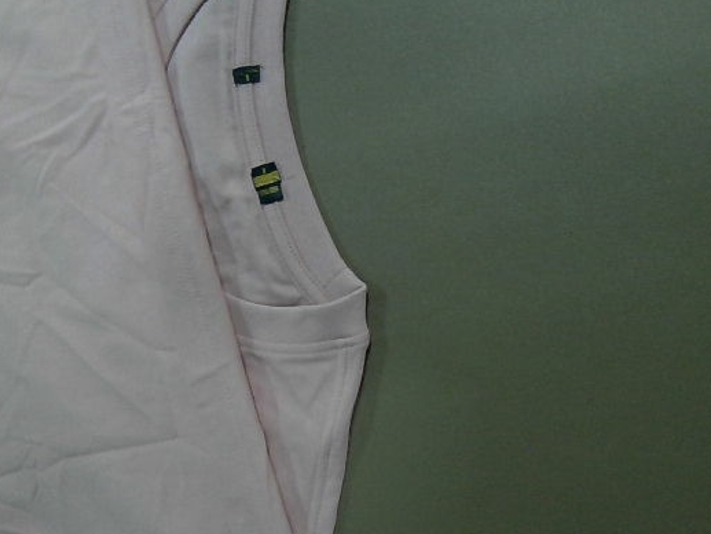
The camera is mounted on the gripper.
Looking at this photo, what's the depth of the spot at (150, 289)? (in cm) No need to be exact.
30 cm
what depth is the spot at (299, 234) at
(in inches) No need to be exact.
11 in
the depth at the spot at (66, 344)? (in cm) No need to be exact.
31 cm
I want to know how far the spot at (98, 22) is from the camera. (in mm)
304 mm
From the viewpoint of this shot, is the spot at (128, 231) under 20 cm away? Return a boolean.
False
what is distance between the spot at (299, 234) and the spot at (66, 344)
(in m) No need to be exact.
0.13 m
